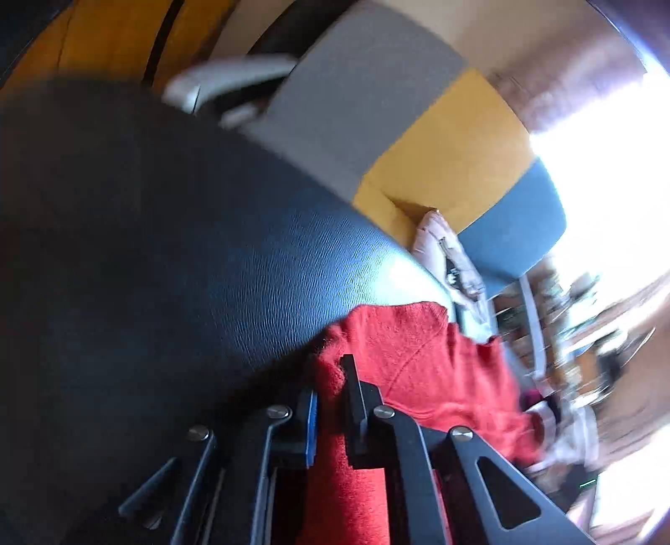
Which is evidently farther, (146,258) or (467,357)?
(467,357)

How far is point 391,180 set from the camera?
73.2 cm

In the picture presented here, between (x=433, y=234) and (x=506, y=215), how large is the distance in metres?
0.318

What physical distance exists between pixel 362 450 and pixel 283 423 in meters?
0.025

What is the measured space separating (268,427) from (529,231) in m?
1.001

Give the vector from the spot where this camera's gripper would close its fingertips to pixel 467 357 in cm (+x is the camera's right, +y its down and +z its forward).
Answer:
(14.9, 4.1, 11.5)

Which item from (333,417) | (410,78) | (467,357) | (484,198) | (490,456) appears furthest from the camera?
(484,198)

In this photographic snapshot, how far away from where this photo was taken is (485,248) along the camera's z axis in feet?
2.616

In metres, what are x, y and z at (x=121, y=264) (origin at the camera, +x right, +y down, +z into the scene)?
(-0.136, -0.015, 0.125)

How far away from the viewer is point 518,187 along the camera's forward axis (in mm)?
620

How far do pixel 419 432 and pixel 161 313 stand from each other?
149mm

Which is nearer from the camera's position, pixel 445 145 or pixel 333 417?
pixel 333 417

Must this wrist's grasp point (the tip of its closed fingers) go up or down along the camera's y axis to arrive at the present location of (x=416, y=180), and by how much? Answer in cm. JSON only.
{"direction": "up", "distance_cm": 36.8}

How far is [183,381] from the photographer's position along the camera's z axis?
0.123 metres

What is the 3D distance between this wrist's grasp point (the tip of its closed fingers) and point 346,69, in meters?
0.761

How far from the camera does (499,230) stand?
739mm

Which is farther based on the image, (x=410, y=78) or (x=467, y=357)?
(x=410, y=78)

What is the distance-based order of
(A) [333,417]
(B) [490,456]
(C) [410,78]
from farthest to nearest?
(C) [410,78]
(A) [333,417]
(B) [490,456]

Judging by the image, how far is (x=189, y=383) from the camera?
0.125 meters

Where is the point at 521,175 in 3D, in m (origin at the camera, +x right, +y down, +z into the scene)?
(0.612, -0.361, 0.591)

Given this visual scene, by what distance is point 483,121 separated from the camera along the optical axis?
52.9 centimetres

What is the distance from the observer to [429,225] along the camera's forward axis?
2.300ft

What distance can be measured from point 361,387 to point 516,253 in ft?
3.216

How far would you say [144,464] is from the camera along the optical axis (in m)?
0.087

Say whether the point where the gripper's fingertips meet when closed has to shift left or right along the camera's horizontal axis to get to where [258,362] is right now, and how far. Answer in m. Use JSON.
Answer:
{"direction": "left", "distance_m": 0.045}

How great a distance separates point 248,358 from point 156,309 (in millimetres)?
67

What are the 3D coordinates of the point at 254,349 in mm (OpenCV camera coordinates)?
(-48, 39, 156)
